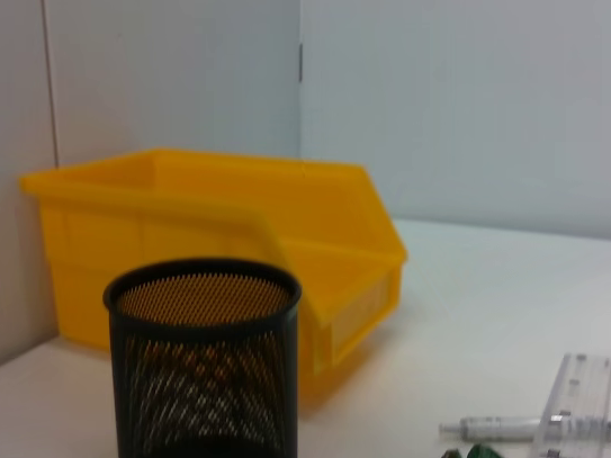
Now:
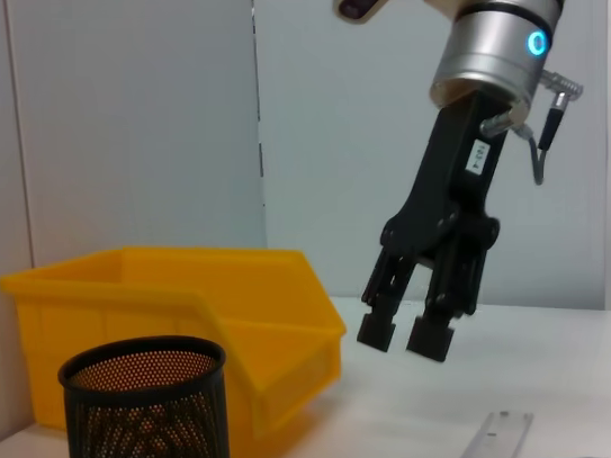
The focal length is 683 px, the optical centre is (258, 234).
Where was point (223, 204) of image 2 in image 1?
[261, 107]
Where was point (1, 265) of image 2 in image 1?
[23, 161]
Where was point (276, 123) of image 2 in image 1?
[322, 18]
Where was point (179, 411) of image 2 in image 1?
[249, 349]
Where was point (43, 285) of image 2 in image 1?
[72, 187]
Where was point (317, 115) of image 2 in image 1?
[370, 11]
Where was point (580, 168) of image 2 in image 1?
out of view
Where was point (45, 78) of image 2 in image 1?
out of view
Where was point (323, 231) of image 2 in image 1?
[366, 143]
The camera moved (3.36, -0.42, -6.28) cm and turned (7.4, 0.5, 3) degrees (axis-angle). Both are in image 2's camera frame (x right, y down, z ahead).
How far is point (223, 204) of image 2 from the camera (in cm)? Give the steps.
In image 1: (261, 107)
Lens distortion: small
Without the rotation = (261, 107) rotated by (-7.4, -0.5, -3) degrees = (251, 197)
Parallax in x = 251 − 223 = 28 px
Pixels from centre = 251 − 258 = -7 px
Depth = (focal length × move right − pixels from centre × move ahead) / parallax = (683 × 3.36 − (-7) × (-6.28)) / 28 = (2294.88 − 43.96) / 28 = 2250.92 / 28 = 80.4 cm
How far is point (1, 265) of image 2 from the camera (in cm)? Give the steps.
In image 1: (23, 161)
Lens distortion: small
Without the rotation = (23, 161) rotated by (-7.4, -0.5, -3) degrees = (16, 262)
Parallax in x = 16 − 1 = 15 px
Pixels from centre = 16 − 258 = -242 px
Depth = (focal length × move right − pixels from centre × move ahead) / parallax = (683 × 3.36 − (-242) × (-6.28)) / 15 = (2294.88 − 1519.76) / 15 = 775.12 / 15 = 51.7 cm
